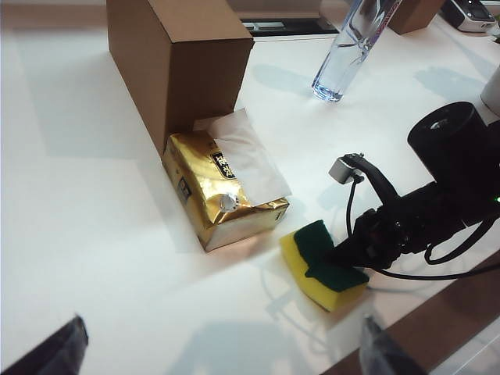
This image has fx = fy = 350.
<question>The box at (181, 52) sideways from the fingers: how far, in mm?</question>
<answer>From here, 66 millimetres to the left.</answer>
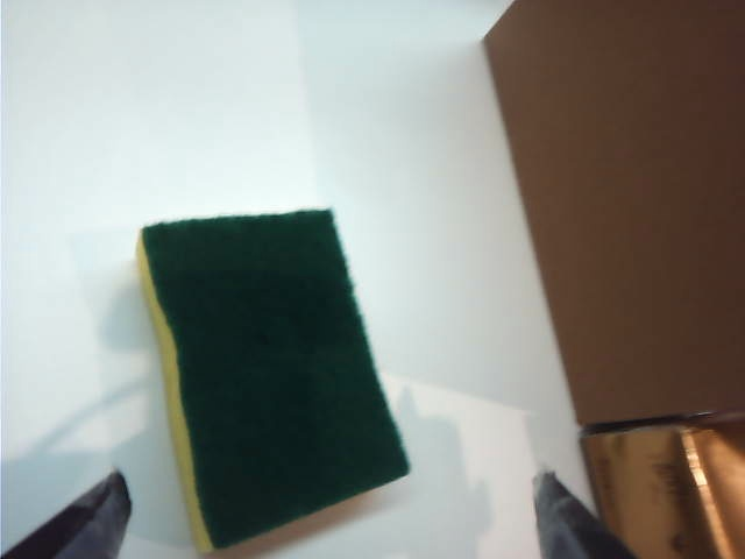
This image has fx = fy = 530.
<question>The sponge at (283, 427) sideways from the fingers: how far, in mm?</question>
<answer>From here, 23 millimetres to the left.</answer>
